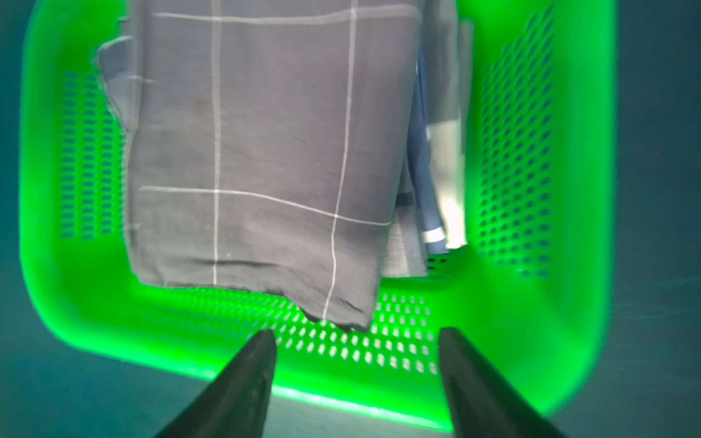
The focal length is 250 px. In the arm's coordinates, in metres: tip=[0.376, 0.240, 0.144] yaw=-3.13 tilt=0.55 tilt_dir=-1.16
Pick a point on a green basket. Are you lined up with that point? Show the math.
Green basket: pixel (522, 289)
Where the gripper would land: (370, 308)
Offset right in the picture: about 0.082 m
Offset up in the picture: about 0.014 m
Picture right, in the arm's axes = (cos(yaw), sin(yaw)) = (cos(-3.13), sin(-3.13)) = (-1.000, -0.012)
Picture up, in the arm's axes = (-sin(yaw), cos(yaw)) = (0.012, -1.000)
Move = offset right * picture right + offset up * picture up = 0.082 * (-1.000, -0.012) + 0.014 * (0.012, -1.000) = (-0.082, -0.015) m
New position = tip + move = (0.376, 0.240) + (-0.082, -0.015) = (0.294, 0.225) m
Length of the move = sqrt((-0.082)^2 + (-0.015)^2) = 0.083 m
Lined up (within 0.02 m)? 0.083 >= 0.02, so no
